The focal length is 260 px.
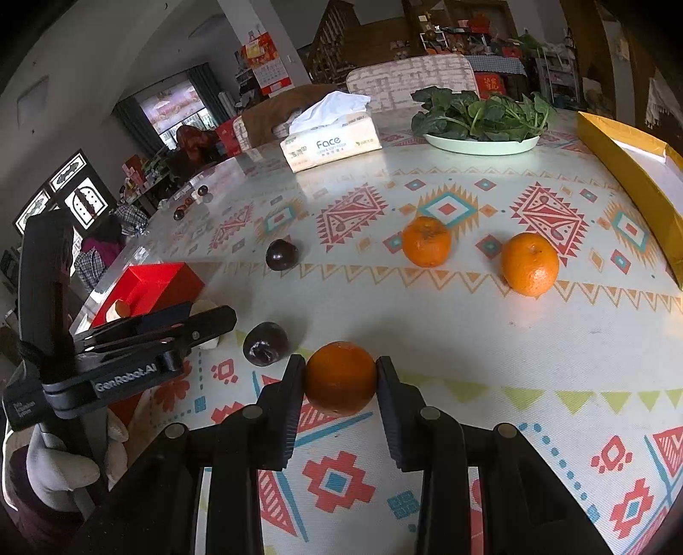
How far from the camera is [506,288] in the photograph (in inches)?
5.28

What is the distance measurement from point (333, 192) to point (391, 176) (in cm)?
6.9

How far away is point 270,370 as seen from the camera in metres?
0.159

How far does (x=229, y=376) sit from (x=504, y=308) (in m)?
0.182

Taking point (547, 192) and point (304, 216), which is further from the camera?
point (304, 216)

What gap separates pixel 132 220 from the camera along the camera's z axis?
3.134 feet

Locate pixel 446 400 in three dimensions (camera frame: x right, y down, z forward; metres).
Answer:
(0.052, 0.050, 0.111)

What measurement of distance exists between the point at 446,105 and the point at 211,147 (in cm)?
377.5

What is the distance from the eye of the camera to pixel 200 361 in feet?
0.613

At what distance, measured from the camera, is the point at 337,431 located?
0.393ft

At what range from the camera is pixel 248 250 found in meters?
0.266

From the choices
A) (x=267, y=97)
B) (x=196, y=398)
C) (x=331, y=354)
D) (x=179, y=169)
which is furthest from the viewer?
(x=179, y=169)

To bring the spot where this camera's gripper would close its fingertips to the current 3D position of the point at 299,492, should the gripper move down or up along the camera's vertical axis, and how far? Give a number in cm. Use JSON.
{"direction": "down", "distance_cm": 6.3}

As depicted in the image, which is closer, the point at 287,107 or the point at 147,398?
the point at 147,398

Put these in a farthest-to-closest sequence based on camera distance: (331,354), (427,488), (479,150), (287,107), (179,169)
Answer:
(179,169) > (287,107) > (479,150) > (331,354) > (427,488)

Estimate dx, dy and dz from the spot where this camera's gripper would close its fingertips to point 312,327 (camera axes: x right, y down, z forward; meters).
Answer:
(-0.017, -0.016, 0.040)

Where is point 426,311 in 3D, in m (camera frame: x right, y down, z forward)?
(0.051, 0.010, 0.146)

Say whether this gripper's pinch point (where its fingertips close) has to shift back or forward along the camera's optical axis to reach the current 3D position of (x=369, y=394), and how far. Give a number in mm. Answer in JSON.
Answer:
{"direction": "back", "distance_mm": 24}

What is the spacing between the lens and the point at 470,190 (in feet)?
0.666

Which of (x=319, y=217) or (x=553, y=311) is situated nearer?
(x=553, y=311)

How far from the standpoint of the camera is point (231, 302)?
0.219 meters

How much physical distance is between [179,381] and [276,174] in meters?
0.359

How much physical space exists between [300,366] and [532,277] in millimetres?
123

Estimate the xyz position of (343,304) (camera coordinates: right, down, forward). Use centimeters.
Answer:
(0.4, 0.6, 17.2)

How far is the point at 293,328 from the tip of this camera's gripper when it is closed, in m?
0.057

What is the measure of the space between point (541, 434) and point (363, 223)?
204mm

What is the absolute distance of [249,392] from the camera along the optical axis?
6.03 inches
